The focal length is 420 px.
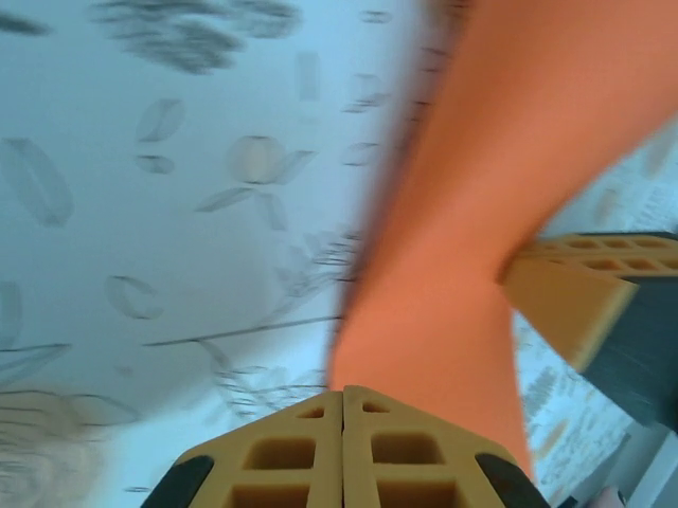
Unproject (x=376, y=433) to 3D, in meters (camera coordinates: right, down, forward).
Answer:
(0.007, 0.031, 0.071)

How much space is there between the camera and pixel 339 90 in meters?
0.09

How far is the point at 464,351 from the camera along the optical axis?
0.16 m

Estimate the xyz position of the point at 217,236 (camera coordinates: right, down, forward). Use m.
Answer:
(-0.023, -0.003, 0.081)

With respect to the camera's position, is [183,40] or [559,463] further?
[559,463]

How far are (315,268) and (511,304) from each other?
0.10 metres

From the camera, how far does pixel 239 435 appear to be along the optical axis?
0.231ft

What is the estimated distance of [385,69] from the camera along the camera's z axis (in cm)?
9.0

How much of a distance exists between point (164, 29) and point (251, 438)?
6.6cm

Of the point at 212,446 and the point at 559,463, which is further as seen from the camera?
the point at 559,463

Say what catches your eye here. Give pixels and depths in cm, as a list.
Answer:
- paper (498, 159): 11.7 cm

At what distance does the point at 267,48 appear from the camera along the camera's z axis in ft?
0.24

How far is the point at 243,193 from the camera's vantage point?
0.08 meters

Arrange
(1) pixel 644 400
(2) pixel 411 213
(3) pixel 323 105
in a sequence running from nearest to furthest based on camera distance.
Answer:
(3) pixel 323 105 → (2) pixel 411 213 → (1) pixel 644 400

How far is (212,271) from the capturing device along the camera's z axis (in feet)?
0.27

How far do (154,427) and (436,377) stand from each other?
10.2 centimetres

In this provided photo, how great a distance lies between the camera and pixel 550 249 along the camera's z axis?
158mm

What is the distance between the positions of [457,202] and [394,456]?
0.234 feet
